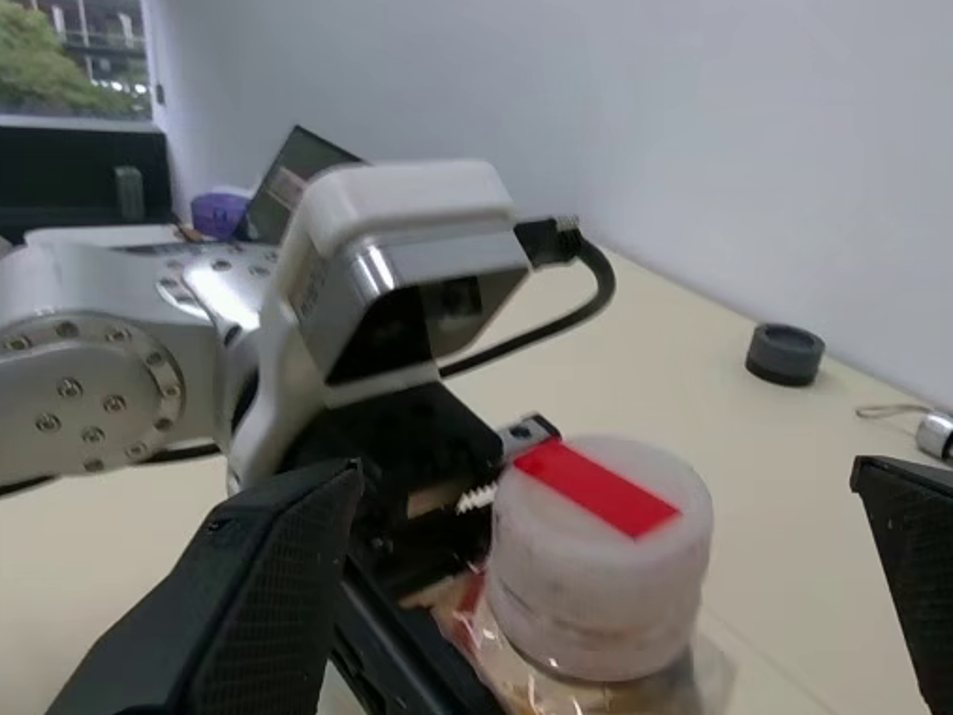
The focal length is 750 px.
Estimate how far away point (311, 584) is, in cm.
8.3
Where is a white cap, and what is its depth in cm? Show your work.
Location: (600, 603)
Opposite edges: (493, 545), (705, 571)
Size in the image = √((705 − 493)² + (571 − 545)²) = 214 px
True size ≈ 3.9 cm
Distance from the camera = focal length × true size ÷ size in the image = 750 × 3.9 ÷ 214 = 13.7 cm
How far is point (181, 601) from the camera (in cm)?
6.5
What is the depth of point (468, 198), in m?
0.160
